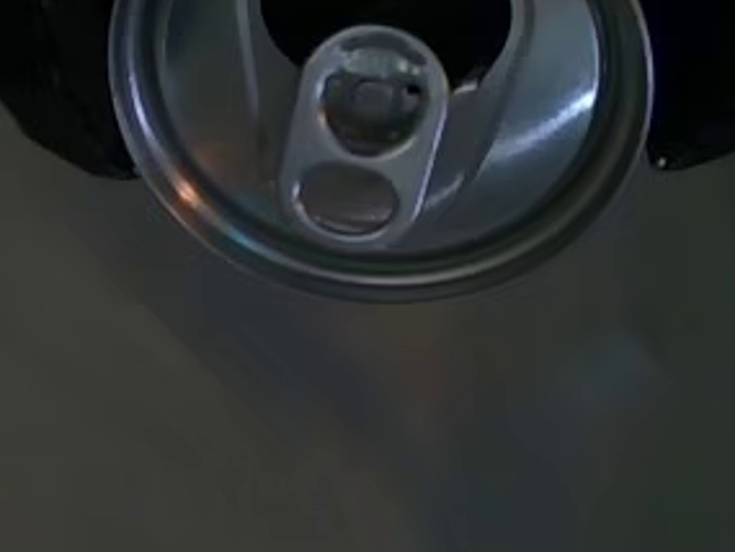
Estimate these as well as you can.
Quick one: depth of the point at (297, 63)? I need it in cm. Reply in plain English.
The point at (297, 63) sits 8.9 centimetres from the camera.
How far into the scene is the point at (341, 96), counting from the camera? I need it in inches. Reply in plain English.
In camera coordinates, the point at (341, 96) has a depth of 3.4 inches.
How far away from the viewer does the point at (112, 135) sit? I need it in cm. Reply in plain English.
From the viewpoint of this photo, the point at (112, 135) is 9.2 centimetres away.
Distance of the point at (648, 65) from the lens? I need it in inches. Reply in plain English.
In this image, the depth of the point at (648, 65) is roughly 3.4 inches.
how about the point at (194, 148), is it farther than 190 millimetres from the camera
no
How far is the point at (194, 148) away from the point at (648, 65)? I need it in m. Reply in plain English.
In the real scene, the point at (194, 148) and the point at (648, 65) are separated by 0.041 metres, point to point.
